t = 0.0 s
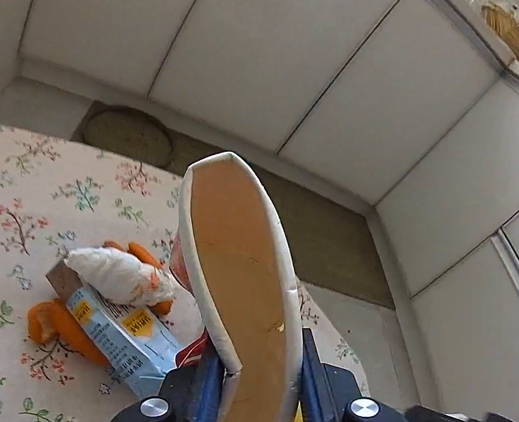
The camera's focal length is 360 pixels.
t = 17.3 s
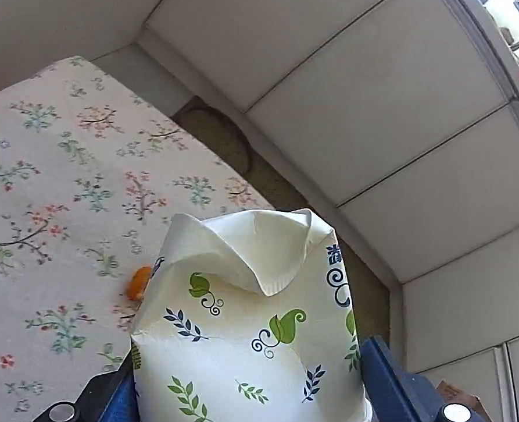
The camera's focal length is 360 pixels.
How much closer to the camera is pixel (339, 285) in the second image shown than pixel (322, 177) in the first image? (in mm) 999 millimetres.
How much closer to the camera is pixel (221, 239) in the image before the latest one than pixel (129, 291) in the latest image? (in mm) 174 millimetres.
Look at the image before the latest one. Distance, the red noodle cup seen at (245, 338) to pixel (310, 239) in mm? About 902 millimetres.
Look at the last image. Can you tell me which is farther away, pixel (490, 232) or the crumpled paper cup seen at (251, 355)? Pixel (490, 232).
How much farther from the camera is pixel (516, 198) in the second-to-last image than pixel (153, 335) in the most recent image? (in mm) 622 millimetres.
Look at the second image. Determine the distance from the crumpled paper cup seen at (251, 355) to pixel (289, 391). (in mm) About 15 millimetres.
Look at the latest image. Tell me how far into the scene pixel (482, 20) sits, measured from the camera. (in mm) About 651 millimetres.
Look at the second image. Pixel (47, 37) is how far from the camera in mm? About 515 millimetres.
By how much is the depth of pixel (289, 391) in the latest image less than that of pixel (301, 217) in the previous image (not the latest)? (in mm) 951 millimetres.
